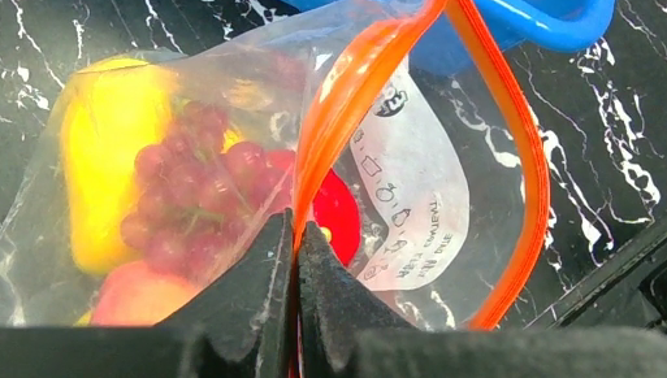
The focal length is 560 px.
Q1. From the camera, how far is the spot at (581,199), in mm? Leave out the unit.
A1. 452

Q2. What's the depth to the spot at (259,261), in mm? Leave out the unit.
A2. 109

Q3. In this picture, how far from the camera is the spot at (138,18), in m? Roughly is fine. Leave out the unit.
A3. 0.36

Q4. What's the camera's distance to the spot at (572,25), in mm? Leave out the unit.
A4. 314

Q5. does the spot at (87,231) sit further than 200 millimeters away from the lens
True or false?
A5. true

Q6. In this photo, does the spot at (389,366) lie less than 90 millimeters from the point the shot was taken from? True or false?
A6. true

